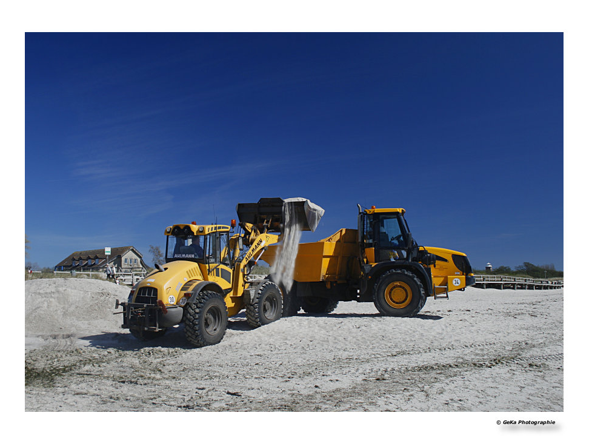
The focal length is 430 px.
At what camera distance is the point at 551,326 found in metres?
11.5

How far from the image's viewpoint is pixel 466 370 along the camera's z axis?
286 inches

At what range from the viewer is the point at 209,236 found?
10139 mm

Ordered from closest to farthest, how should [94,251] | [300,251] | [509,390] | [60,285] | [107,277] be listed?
[509,390], [300,251], [60,285], [107,277], [94,251]

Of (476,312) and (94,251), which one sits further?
(94,251)

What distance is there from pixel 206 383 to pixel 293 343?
3.25 m

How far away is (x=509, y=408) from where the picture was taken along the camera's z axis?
5.56 meters

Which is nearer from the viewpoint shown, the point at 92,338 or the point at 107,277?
the point at 92,338

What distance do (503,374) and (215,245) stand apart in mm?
6504

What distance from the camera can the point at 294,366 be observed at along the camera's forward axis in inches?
304

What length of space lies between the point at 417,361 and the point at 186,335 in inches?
182

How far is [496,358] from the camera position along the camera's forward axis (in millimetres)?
8057

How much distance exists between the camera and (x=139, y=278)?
27.6m

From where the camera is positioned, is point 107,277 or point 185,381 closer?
point 185,381

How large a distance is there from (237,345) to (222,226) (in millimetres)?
2828

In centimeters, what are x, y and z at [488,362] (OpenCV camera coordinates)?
(346, 253, 779)

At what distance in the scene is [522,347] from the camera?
354 inches

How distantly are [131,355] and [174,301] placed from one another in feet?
4.37

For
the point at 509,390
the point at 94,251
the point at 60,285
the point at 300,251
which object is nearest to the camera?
the point at 509,390

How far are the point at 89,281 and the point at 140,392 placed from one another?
12.4m

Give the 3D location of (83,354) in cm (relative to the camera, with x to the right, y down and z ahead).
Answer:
(-427, 267, 869)

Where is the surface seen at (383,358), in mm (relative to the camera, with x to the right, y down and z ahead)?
(1666, 2588, 8219)

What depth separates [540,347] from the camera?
8.92 meters
